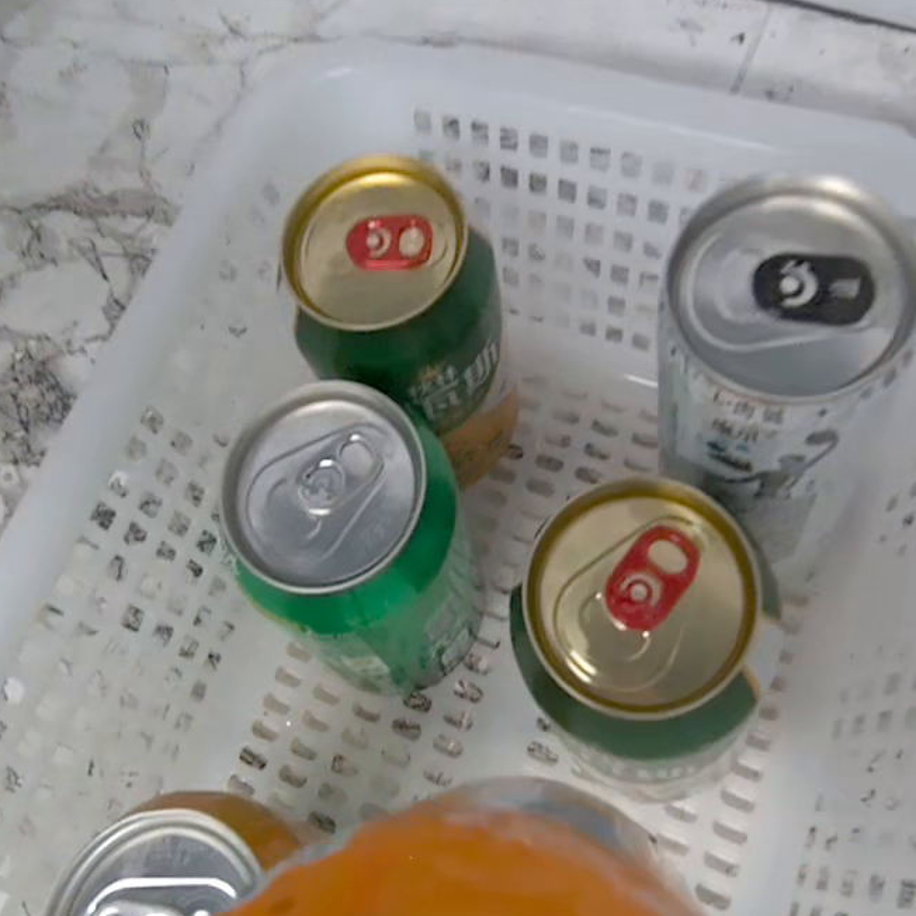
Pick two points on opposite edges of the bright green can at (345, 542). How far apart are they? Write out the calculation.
Actual size ≈ 5.8 cm
Edges: (238, 571), (460, 512)
Apparent size = √((460 - 238)² + (571 - 512)²) = 230 px
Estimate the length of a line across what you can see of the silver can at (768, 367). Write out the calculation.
Actual size ≈ 4.9 cm
Edges: (661, 327), (882, 410)
Apparent size = √((882 - 661)² + (410 - 327)²) = 236 px
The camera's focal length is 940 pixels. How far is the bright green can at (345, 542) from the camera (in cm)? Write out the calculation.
Depth = focal length · actual size / apparent size = 940 · 5.8 / 230 = 23.7 cm
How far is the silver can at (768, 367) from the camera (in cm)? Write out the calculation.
Depth = focal length · actual size / apparent size = 940 · 4.9 / 236 = 19.5 cm
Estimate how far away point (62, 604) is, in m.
0.264
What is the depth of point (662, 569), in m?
0.217
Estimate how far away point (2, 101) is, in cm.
48.4
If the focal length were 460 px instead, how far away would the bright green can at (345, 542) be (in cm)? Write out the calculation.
Depth = focal length · actual size / apparent size = 460 · 5.8 / 230 = 11.6 cm
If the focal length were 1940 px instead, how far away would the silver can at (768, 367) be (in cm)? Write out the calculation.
Depth = focal length · actual size / apparent size = 1940 · 4.9 / 236 = 40.3 cm
